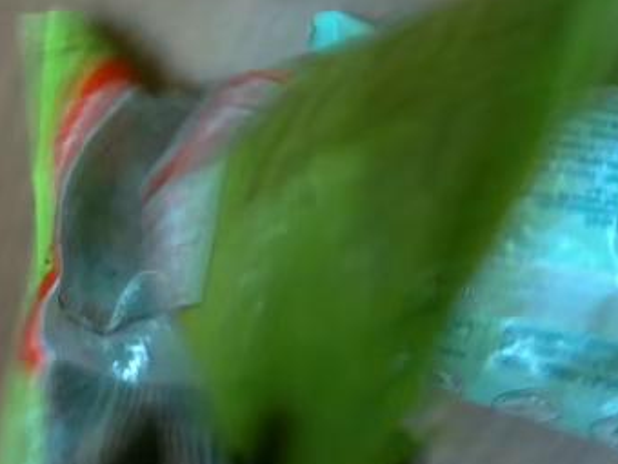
Note to self: check how much farther the spot at column 22, row 295 is from the camera than the spot at column 508, row 281. 0.053 meters
Find the real distance, not the image one, between the spot at column 537, row 344 and the spot at column 22, row 211. 0.145 meters
How far back from the lens is the spot at column 22, row 211? 0.174 meters
What depth does the camera see the spot at column 477, row 286 at? 0.128 meters
What's the distance to the spot at column 526, row 206 from the camera position? 0.127 meters
So how far away from us is the spot at column 120, row 55 in this picture? 0.157 meters
